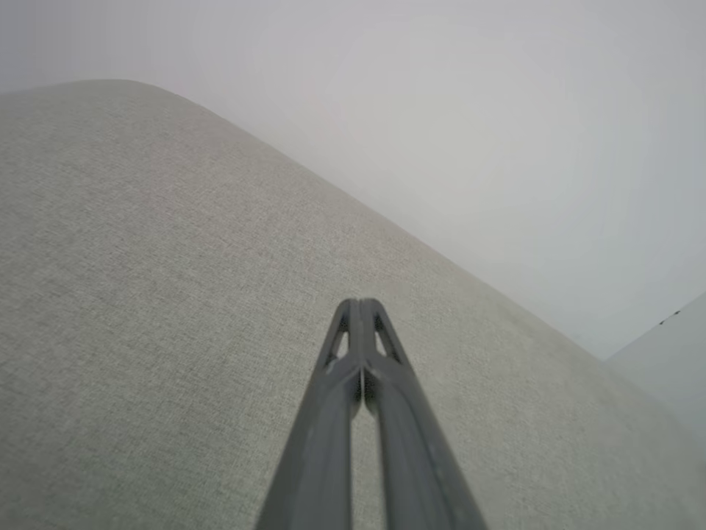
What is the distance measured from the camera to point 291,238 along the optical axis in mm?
330

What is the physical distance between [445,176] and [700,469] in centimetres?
56.3

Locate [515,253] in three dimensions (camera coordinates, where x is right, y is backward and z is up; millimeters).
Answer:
(321, -709, 24)

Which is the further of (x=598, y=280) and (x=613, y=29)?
(x=598, y=280)

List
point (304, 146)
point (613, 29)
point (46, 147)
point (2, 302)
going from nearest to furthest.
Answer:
point (2, 302), point (46, 147), point (613, 29), point (304, 146)

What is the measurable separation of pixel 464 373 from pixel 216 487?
214 mm

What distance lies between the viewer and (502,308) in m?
0.481

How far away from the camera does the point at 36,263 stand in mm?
200

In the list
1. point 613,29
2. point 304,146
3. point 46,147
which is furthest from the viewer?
point 304,146

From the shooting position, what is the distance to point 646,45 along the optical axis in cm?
47.6

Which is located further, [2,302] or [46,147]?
[46,147]

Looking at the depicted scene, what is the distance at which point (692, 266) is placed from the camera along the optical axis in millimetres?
667

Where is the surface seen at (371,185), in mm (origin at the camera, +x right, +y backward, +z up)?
(33, -673, 150)

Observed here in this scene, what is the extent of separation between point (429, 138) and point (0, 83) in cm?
82.2

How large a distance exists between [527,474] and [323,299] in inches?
8.07

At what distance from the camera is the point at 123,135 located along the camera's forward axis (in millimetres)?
328

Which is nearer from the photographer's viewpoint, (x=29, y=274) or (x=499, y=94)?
(x=29, y=274)

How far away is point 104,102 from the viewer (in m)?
0.364

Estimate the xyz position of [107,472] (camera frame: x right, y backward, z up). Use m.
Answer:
(-0.105, -0.157, -0.089)

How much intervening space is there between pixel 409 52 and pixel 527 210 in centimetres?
34.6

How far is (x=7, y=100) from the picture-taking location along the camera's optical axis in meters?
0.296

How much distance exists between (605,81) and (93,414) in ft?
2.270

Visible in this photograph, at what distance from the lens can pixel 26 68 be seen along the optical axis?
648 millimetres
